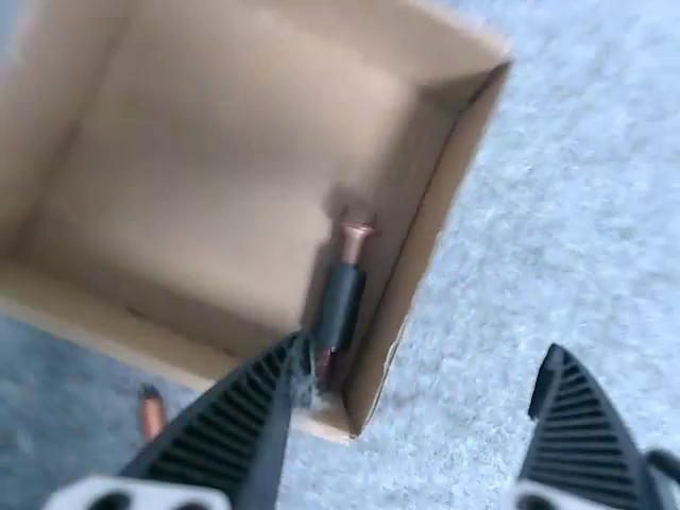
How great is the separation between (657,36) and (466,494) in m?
0.229

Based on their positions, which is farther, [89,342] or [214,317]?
[214,317]

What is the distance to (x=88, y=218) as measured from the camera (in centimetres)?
20.0

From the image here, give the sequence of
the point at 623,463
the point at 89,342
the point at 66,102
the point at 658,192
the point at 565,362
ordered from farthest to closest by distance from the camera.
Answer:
the point at 658,192
the point at 66,102
the point at 89,342
the point at 565,362
the point at 623,463

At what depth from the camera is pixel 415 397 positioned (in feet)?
0.698

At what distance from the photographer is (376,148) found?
8.30 inches

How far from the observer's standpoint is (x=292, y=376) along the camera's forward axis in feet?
0.364

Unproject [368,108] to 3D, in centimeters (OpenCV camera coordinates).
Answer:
(0.7, -6.4, 21.1)

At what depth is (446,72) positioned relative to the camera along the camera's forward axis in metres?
0.189

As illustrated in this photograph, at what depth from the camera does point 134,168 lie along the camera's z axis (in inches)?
7.97

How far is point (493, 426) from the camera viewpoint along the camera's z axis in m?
0.215

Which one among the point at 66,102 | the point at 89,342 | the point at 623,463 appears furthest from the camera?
the point at 66,102

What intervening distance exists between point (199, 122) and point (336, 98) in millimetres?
60

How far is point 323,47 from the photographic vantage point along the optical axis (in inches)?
8.20

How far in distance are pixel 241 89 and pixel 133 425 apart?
5.89 inches

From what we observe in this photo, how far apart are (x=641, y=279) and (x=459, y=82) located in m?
0.125

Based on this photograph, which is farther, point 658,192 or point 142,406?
point 658,192

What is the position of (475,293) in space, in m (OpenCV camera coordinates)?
(0.055, 0.017, 0.216)

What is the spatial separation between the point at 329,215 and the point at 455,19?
89 mm

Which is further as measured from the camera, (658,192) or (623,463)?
(658,192)

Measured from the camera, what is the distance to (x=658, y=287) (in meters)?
0.223

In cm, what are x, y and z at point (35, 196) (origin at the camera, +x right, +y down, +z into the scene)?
(-12.5, -2.3, 19.0)
